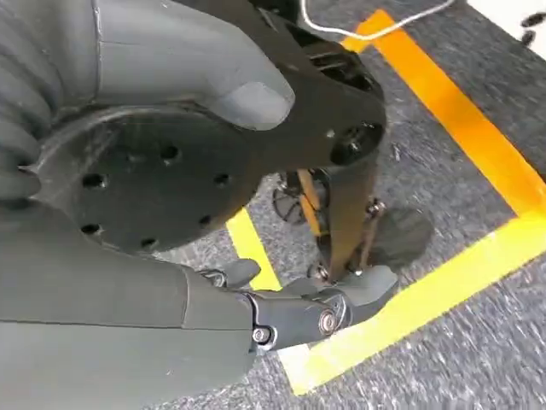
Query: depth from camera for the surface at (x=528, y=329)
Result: 44.9 cm.
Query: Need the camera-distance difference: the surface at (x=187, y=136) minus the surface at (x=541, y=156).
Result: -34.5 cm.
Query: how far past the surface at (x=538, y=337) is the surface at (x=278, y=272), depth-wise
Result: 22.7 cm.
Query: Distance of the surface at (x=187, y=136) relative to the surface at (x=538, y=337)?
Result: 51.3 cm.
